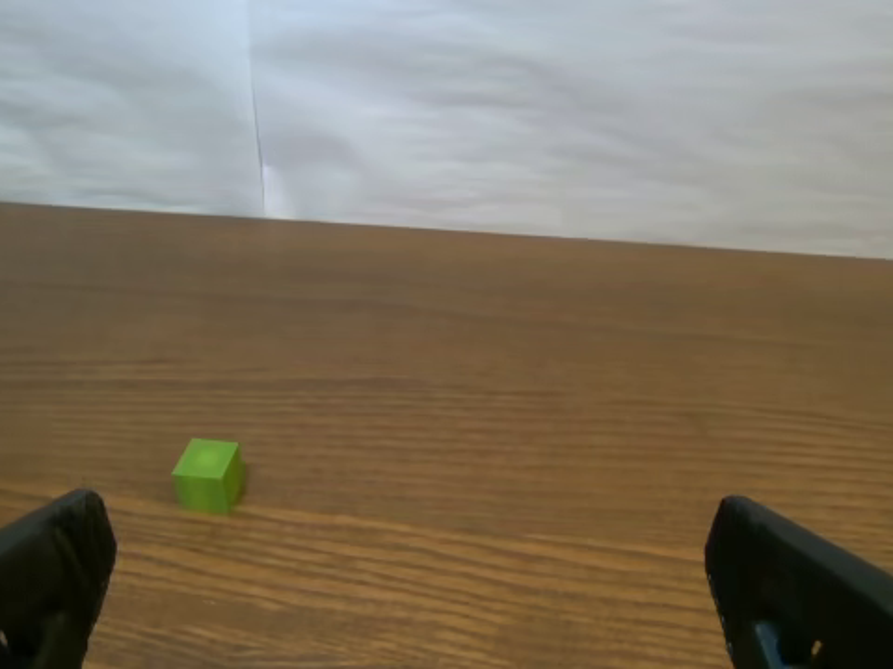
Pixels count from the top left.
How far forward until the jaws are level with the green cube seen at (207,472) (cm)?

approximately 16.4 centimeters

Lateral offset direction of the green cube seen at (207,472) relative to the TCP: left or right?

left

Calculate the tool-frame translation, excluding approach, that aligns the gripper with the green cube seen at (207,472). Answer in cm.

10.4 centimeters left, then 13.1 centimeters down

